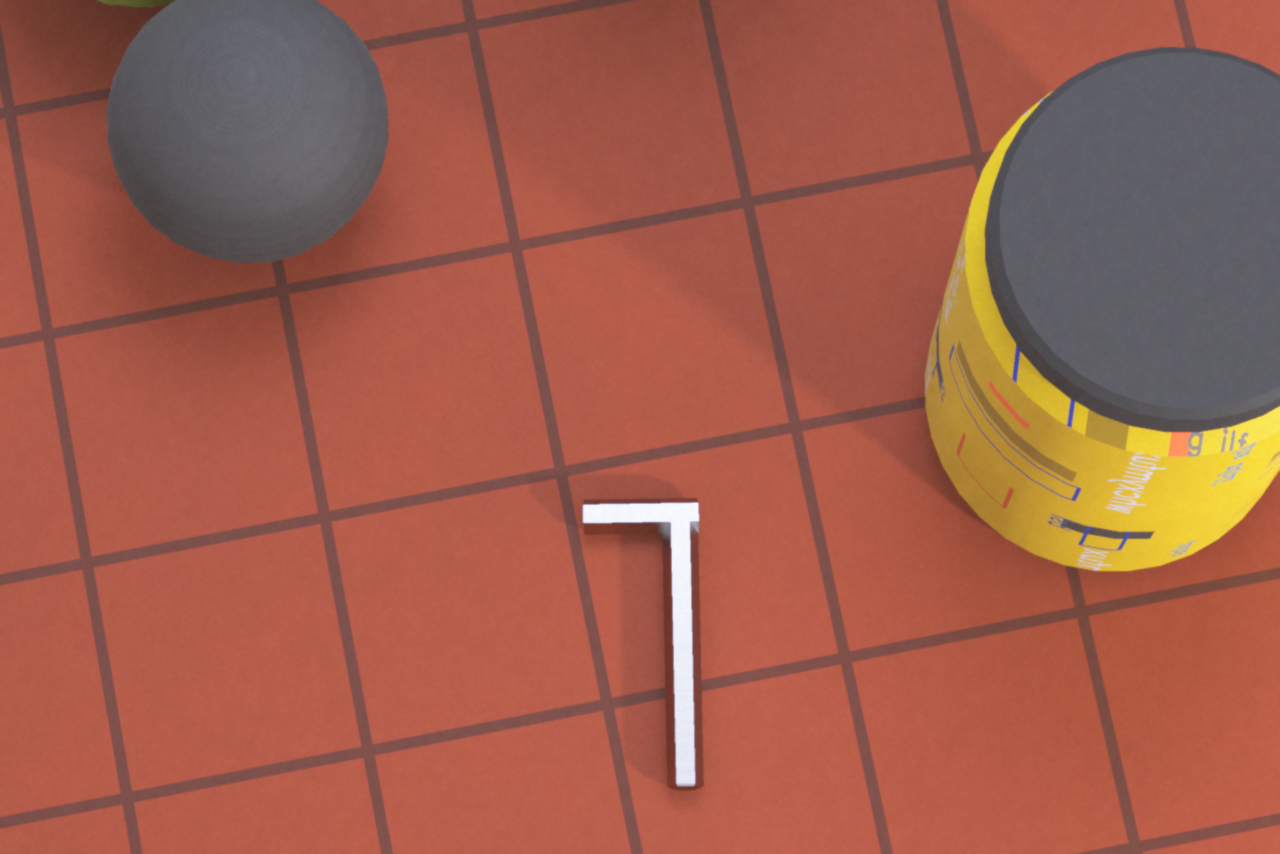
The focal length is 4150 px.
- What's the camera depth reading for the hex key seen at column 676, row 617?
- 983 millimetres.
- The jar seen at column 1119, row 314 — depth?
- 861 millimetres.
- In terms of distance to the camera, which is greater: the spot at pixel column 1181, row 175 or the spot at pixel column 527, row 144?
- The spot at pixel column 527, row 144.
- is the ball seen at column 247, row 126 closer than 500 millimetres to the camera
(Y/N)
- N.
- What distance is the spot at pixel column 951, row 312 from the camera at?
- 921 millimetres.
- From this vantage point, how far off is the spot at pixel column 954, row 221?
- 1015 millimetres.
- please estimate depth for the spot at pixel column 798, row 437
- 1002 millimetres.
